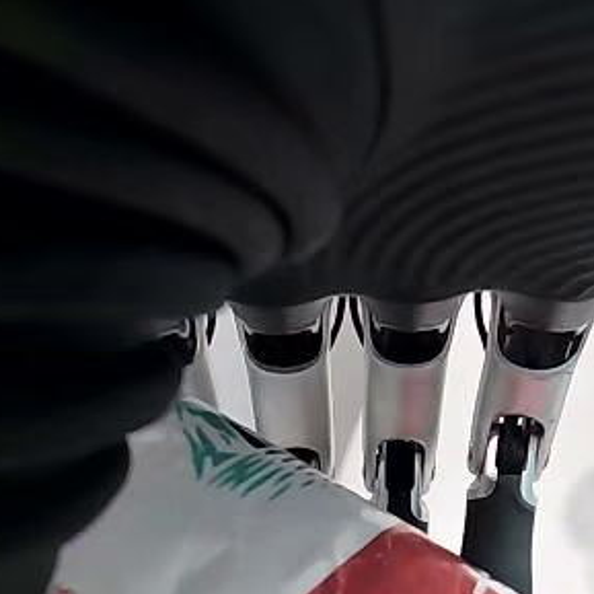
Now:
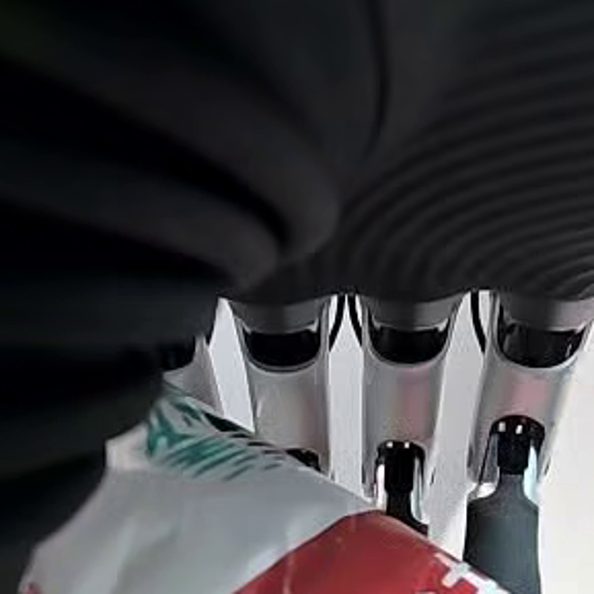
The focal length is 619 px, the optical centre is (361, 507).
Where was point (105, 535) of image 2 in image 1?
moved
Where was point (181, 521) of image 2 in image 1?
moved
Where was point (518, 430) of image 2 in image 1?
on the gripper
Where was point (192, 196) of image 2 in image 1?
on the gripper
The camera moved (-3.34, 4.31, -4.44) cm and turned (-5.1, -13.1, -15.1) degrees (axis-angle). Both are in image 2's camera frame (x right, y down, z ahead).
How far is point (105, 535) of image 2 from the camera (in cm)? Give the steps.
Same point in image 1: it moved, so can't triangulate
Depth by eye ≈ 7.8 cm
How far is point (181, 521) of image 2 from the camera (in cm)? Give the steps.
Same point in image 1: it moved, so can't triangulate
Depth by eye ≈ 8.2 cm
